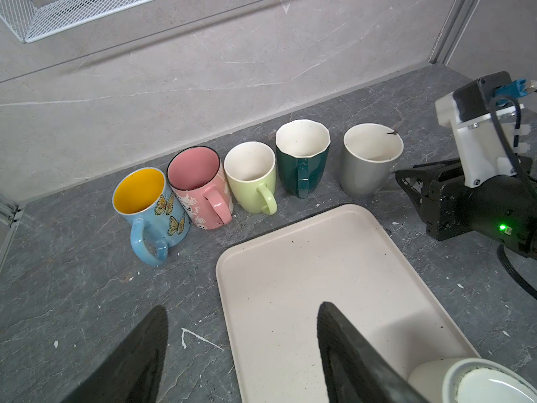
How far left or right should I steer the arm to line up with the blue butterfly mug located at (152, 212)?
Left by 130 millimeters.
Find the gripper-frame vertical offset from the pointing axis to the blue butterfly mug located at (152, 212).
Down by 82 millimeters.
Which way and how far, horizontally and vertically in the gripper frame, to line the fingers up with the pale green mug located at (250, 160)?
Right by 15 millimeters, down by 43 millimeters.
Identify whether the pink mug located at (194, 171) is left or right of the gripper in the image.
Left.
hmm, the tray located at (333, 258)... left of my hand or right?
Right.
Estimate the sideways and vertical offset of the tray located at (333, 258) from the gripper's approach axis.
Right by 141 millimeters, down by 154 millimeters.
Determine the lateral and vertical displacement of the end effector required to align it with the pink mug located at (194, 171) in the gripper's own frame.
Left by 82 millimeters, down by 56 millimeters.
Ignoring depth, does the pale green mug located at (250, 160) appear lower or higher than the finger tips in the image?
Higher.
